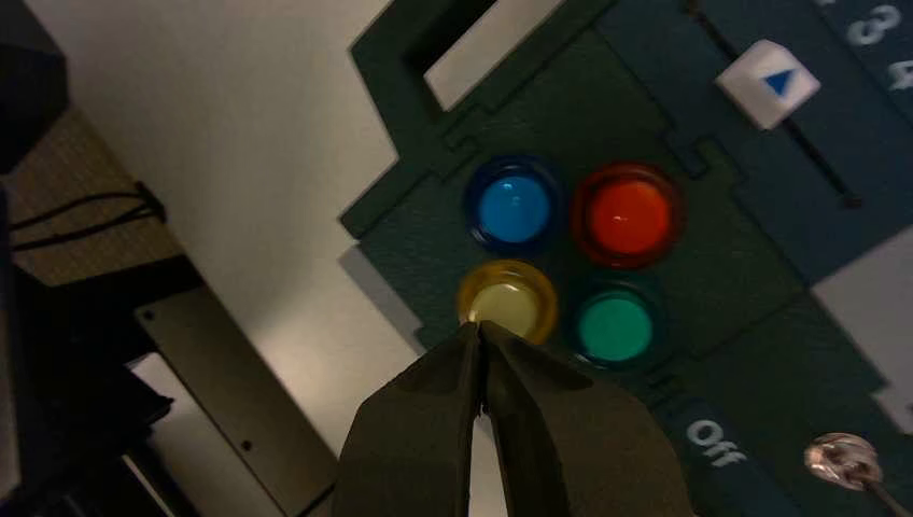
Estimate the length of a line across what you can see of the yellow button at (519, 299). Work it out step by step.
Actual size ≈ 3.3 cm
Edge pixels: (461, 283), (558, 311)
Size in the image = √((558 - 461)² + (311 - 283)²) = 101 px
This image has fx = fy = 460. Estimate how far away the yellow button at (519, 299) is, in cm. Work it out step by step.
Depth = focal length × actual size / size in the image = 460 × 3.3 / 101 = 15.0 cm
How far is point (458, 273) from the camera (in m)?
0.15
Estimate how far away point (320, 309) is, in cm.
26.1
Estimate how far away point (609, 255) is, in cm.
13.8
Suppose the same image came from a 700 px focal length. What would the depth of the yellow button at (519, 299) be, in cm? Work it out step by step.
Depth = focal length × actual size / size in the image = 700 × 3.3 / 101 = 22.9 cm
